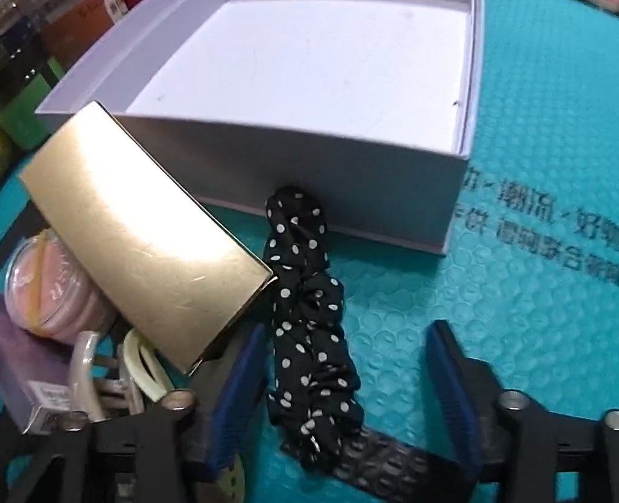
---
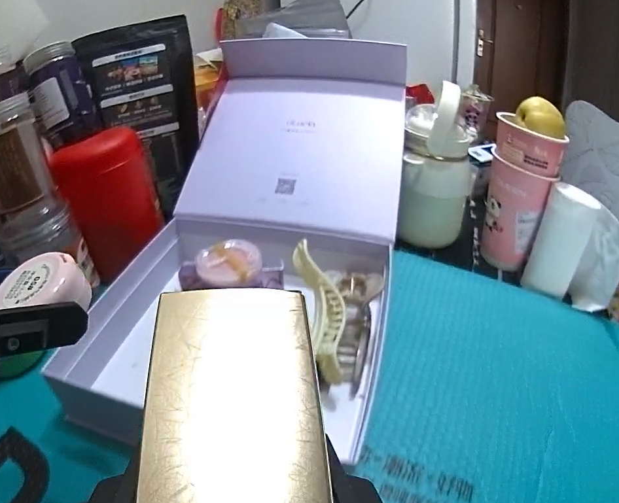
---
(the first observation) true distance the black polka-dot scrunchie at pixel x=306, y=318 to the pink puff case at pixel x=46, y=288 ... 0.115 m
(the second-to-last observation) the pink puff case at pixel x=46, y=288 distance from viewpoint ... 0.132 m
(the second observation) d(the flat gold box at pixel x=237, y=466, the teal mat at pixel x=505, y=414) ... 0.277 m
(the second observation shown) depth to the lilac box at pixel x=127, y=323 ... 0.331 m
